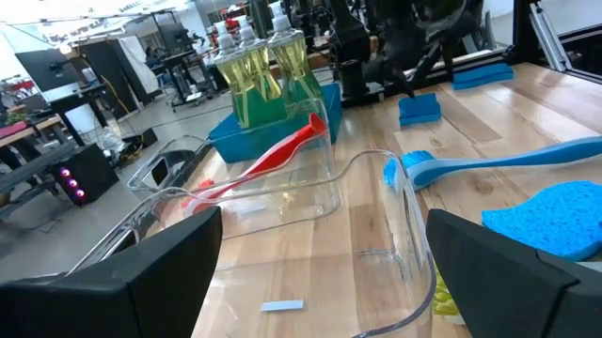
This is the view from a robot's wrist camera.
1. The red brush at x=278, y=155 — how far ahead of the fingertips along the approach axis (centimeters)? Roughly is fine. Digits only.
25
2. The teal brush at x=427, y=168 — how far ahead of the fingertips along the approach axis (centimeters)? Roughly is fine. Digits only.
25
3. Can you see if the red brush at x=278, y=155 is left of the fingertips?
yes
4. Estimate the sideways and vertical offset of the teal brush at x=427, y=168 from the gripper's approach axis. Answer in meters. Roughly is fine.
right 0.14, down 0.07
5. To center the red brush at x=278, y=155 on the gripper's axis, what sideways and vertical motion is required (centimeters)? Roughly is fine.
left 4, down 5
